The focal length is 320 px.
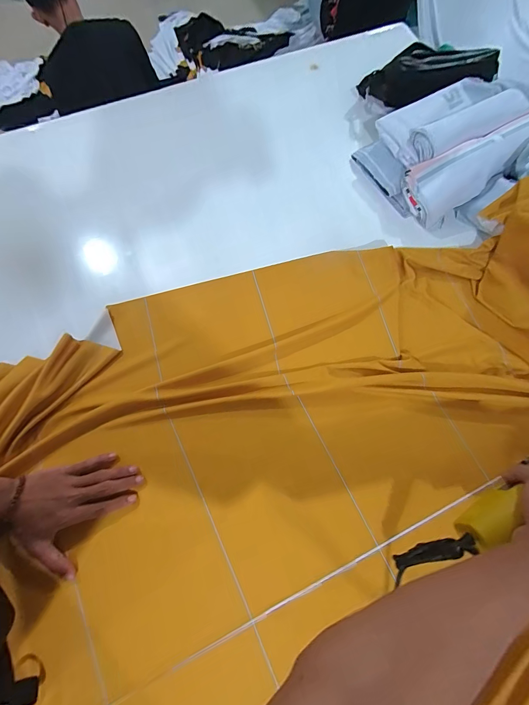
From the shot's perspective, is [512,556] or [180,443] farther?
[180,443]

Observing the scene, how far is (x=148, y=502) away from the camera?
0.476 metres

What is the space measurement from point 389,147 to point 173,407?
24.57 inches

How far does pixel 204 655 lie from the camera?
41.5 cm

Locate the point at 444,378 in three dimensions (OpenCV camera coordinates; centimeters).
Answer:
(28.8, 4.2, 51.8)

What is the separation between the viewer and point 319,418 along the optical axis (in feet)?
1.685

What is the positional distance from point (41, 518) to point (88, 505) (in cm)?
5.6

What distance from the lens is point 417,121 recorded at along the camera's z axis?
23.74 inches

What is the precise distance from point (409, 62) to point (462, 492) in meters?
0.775

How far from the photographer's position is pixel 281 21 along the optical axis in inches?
74.40

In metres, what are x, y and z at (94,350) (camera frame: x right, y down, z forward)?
(-0.281, -0.004, 0.536)

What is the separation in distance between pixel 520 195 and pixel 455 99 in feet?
0.811

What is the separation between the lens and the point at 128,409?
50.8 cm

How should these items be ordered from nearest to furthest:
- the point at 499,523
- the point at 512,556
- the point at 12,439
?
the point at 512,556 → the point at 499,523 → the point at 12,439

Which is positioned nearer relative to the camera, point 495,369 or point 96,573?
point 96,573

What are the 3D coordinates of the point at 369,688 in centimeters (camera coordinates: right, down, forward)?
(7.6, 24.5, 23.5)

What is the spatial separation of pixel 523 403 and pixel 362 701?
0.478 m

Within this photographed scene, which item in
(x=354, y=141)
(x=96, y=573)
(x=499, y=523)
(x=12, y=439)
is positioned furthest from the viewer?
(x=354, y=141)

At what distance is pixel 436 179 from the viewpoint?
58.4 cm

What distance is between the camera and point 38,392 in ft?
1.685

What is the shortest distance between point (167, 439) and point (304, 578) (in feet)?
0.904

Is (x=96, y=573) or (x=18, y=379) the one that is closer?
(x=96, y=573)

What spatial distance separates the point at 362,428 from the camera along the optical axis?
1.660 ft
